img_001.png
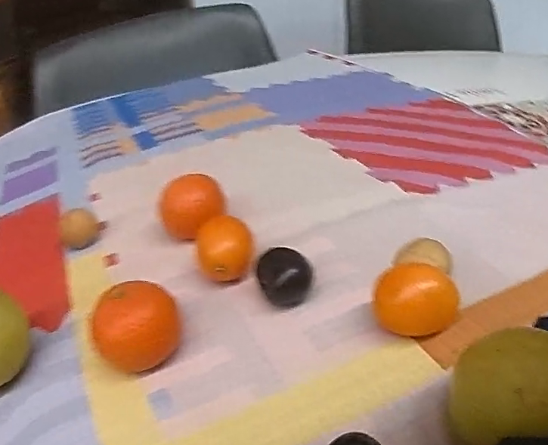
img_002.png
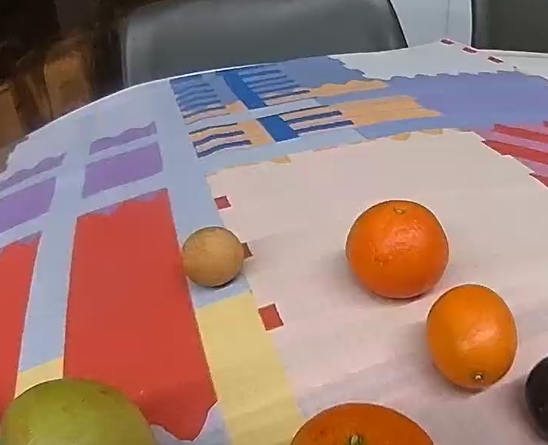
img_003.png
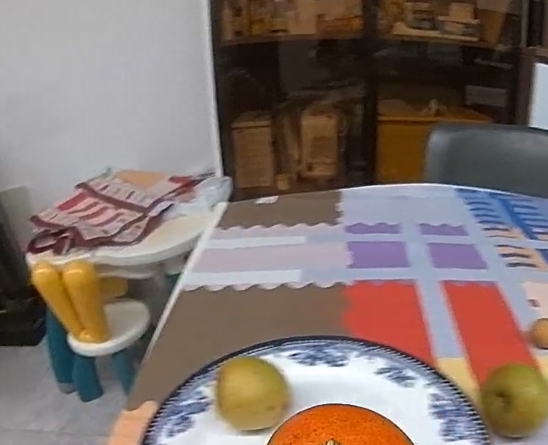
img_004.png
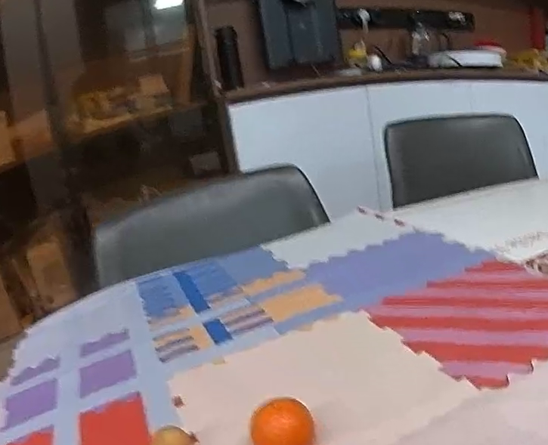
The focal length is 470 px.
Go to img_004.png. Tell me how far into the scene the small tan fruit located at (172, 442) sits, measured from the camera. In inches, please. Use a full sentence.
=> The distance between the lens and the small tan fruit located at (172, 442) is 10.5 in.
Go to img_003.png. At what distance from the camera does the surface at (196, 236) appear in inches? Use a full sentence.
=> From where the picture was taken, the surface at (196, 236) is about 47.4 in away.
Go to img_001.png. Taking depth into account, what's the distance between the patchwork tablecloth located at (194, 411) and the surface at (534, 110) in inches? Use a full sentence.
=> A straight line from the patchwork tablecloth located at (194, 411) to the surface at (534, 110) would be 20.4 in long.
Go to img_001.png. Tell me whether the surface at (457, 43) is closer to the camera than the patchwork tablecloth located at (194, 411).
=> No
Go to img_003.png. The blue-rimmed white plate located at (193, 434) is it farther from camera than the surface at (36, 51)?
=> No
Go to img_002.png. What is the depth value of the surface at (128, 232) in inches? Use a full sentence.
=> In camera coordinates, the surface at (128, 232) has a depth of 9.9 in.
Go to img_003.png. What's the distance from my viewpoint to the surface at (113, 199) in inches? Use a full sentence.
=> The camera sees the surface at (113, 199) at a depth of 55.8 in.
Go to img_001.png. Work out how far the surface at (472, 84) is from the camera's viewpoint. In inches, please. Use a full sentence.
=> Along the camera's viewing axis, the surface at (472, 84) is 22.5 in out.
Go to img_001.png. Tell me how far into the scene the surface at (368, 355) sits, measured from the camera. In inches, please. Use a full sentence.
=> From where the picture was taken, the surface at (368, 355) is about 7.2 in away.
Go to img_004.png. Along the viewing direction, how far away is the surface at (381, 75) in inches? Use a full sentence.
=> The camera's distance to the surface at (381, 75) comes out to 49.4 in.
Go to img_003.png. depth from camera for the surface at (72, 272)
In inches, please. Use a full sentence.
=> The surface at (72, 272) is at a depth of 43.2 in.
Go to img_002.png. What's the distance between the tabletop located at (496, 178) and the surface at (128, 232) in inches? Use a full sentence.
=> A string stretched from the tabletop located at (496, 178) to the surface at (128, 232) would measure 8.4 in.
